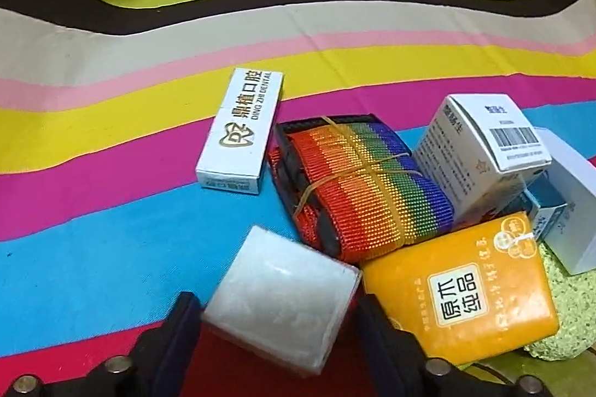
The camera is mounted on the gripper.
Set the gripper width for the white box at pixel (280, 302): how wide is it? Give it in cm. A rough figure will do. ~4 centimetres
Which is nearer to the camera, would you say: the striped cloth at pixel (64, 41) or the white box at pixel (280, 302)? the white box
